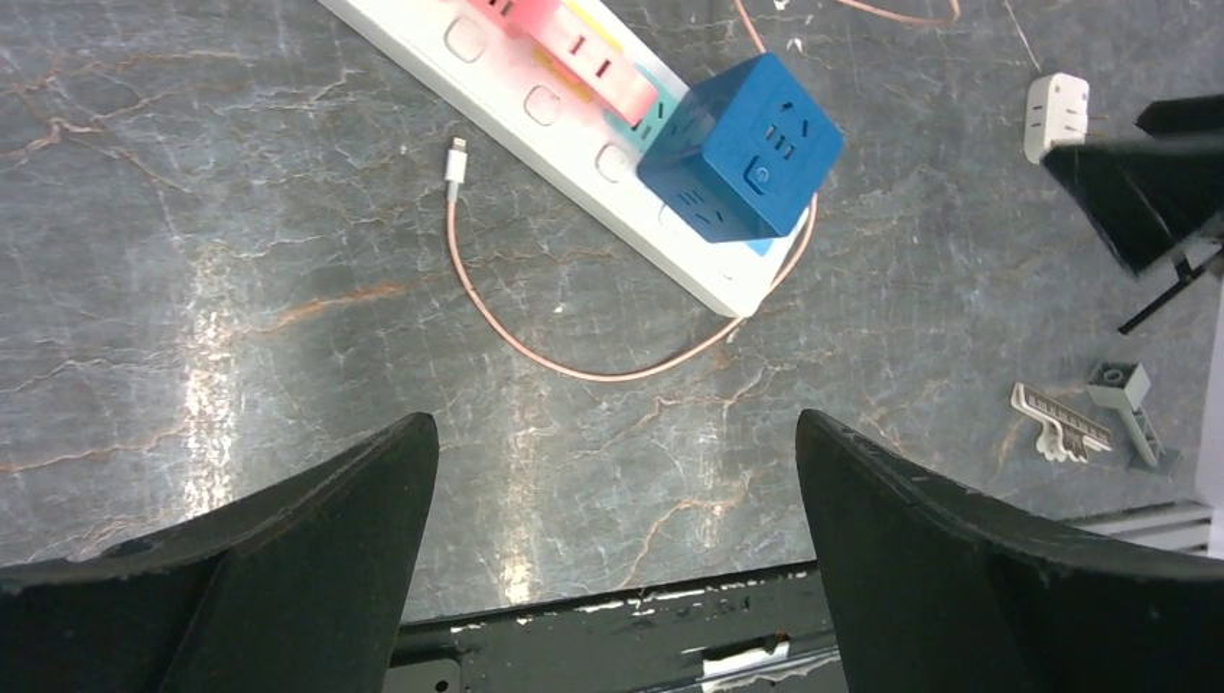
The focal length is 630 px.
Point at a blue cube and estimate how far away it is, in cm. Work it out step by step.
Position in the image: (741, 155)
Edges: (686, 222), (803, 90)
Size in the image = sqrt((803 - 686)^2 + (222 - 90)^2) = 176 px
Real size ≈ 7.9 cm
Depth = focal length * real size / size in the image = 630 * 7.9 / 176 = 28.3 cm
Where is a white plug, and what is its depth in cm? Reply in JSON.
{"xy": [1055, 114], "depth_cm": 46.8}
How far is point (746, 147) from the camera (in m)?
0.263
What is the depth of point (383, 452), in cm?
11.6
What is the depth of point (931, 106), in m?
0.432
